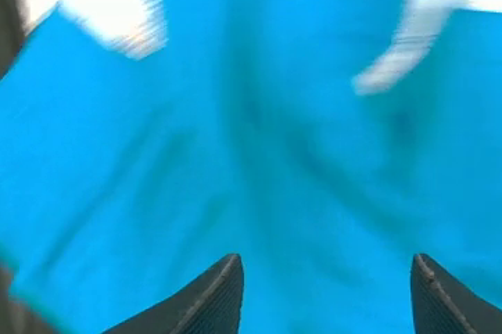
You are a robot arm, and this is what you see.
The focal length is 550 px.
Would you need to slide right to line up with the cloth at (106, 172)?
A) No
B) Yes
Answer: A) No
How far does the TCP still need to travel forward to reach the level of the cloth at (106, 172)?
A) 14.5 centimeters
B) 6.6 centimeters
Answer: A) 14.5 centimeters
